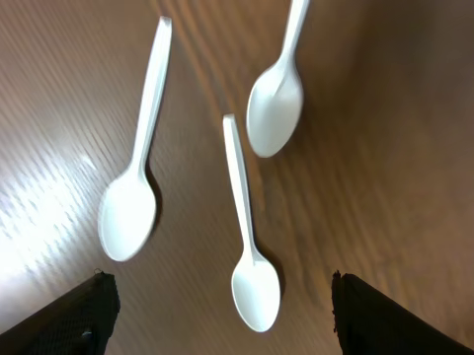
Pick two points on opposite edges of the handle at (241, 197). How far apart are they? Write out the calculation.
Actual size ≈ 11.4 cm
Edges: (228, 115), (252, 261)
Size in the image = √((252 - 228)² + (261 - 115)²) = 148 px
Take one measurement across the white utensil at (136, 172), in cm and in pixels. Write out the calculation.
Actual size ≈ 16.3 cm
Edges: (115, 260), (171, 35)
Size in the image = √((171 - 115)² + (260 - 35)²) = 232 px
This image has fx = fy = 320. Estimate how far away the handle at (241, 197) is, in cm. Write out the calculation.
Depth = focal length · actual size / size in the image = 320 · 11.4 / 148 = 24.6 cm
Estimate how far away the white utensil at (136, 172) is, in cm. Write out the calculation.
Depth = focal length · actual size / size in the image = 320 · 16.3 / 232 = 22.5 cm
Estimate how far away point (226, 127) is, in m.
0.233
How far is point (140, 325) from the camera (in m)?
0.262
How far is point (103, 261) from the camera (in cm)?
24.7
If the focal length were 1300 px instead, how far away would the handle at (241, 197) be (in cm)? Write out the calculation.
Depth = focal length · actual size / size in the image = 1300 · 11.4 / 148 = 100.1 cm
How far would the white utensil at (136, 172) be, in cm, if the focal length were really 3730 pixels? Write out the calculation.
Depth = focal length · actual size / size in the image = 3730 · 16.3 / 232 = 262.1 cm
